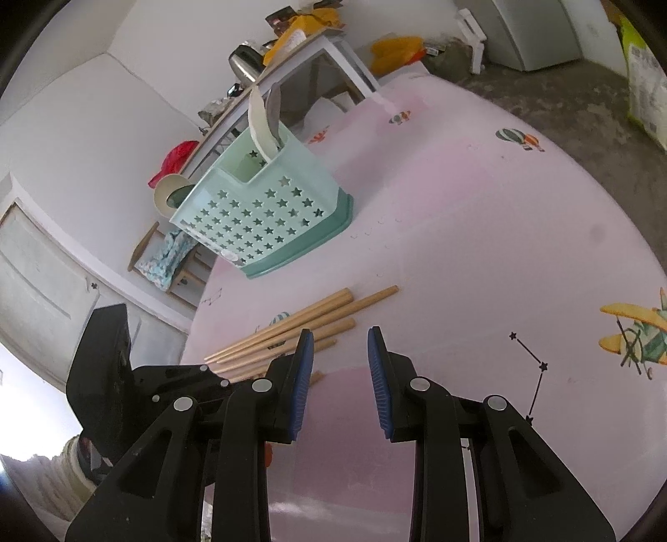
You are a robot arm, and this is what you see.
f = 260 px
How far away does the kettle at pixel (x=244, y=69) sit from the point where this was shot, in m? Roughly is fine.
0.72
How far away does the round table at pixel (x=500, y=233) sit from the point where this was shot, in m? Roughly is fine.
0.14
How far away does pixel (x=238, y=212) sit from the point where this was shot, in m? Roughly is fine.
0.24
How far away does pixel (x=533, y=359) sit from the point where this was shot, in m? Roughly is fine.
0.10
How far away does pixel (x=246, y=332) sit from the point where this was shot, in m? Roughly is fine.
0.27
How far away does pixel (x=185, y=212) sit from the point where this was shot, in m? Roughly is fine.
0.24
